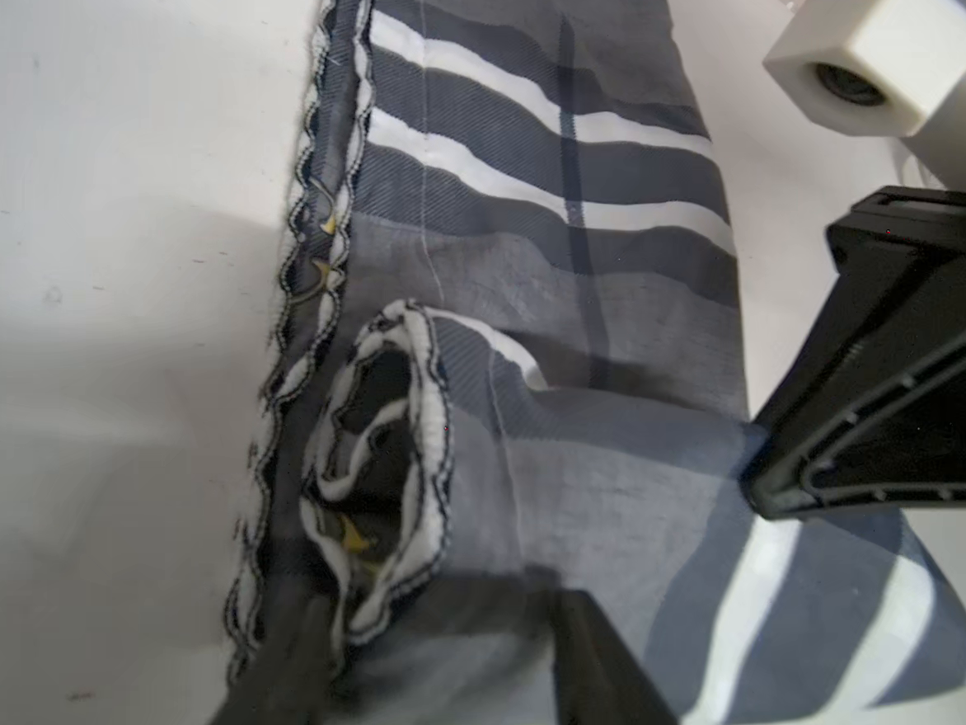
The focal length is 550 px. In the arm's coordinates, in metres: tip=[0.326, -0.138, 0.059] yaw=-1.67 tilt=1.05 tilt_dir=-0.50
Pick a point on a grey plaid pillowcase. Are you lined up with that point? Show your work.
Grey plaid pillowcase: pixel (520, 157)
Spot straight below the gripper: (448, 612)
Gap right in the picture ≈ 0.052 m
Gap up in the picture ≈ 0.135 m
Picture right, in the arm's axes = (cos(yaw), sin(yaw)) = (cos(-1.67), sin(-1.67)) = (-0.099, -0.995)
Picture up, in the arm's axes = (-sin(yaw), cos(yaw)) = (0.995, -0.099)
Move = gap right * picture right + gap up * picture up = 0.052 * (-0.099, -0.995) + 0.135 * (0.995, -0.099) = (0.129, -0.065) m
Target = tip + move = (0.326, -0.138) + (0.129, -0.065) = (0.455, -0.203) m
Distance to move = sqrt(0.129^2 + (-0.065)^2) = 0.144 m
Lined up (within 0.02 m)? 0.144 >= 0.02, so no
